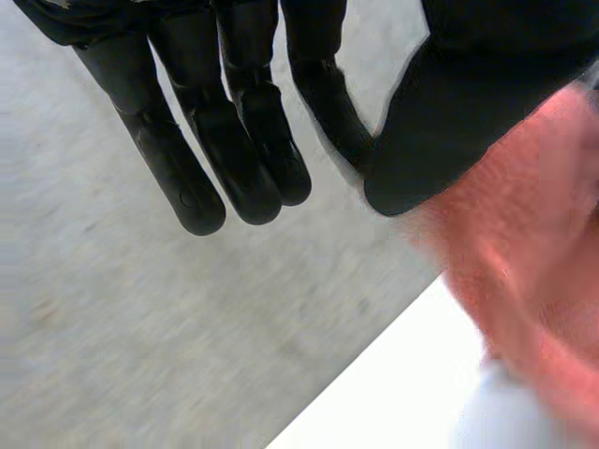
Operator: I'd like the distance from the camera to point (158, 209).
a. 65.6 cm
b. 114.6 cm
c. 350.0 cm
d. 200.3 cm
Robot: a.
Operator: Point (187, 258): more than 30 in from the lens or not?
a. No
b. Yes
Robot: a.
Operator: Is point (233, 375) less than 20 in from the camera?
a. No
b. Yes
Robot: a.
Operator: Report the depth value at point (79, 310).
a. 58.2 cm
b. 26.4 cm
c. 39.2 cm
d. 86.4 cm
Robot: a.
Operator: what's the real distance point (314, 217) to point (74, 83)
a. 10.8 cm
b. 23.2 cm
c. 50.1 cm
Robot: c.
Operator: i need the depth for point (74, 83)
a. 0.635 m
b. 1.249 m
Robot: a.
